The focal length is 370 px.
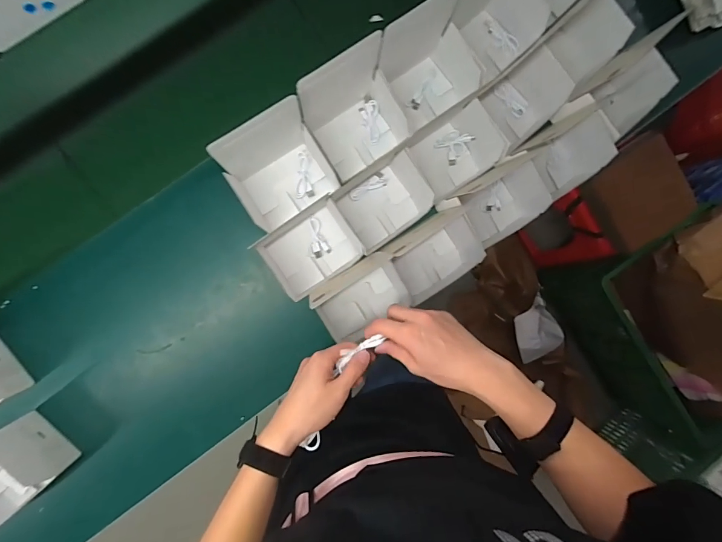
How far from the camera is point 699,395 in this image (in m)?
1.252

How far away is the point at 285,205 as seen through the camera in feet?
2.257

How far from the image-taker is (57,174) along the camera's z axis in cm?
67.3

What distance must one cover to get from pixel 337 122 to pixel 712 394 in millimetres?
1435

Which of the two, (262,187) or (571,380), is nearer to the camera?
(262,187)

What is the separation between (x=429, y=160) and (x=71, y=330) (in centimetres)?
75.1

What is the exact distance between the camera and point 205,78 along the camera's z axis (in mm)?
756

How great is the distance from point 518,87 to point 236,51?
22.23 inches

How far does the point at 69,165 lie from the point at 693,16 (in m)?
1.248

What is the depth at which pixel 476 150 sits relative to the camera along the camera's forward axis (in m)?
0.726

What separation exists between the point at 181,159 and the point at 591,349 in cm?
152.9

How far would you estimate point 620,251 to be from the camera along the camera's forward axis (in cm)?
108.9

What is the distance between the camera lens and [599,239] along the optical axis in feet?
3.659

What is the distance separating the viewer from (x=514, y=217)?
0.737 meters

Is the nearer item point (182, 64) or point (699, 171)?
point (182, 64)

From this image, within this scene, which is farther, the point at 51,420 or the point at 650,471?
the point at 650,471

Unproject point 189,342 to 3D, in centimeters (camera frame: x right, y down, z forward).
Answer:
(-32.2, 13.3, 70.2)

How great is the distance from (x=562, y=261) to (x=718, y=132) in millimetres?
691

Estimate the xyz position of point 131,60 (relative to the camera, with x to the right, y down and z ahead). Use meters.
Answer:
(-0.415, -0.381, 0.676)

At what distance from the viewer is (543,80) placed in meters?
0.685

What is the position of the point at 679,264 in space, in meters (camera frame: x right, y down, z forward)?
(0.903, -0.020, 1.059)
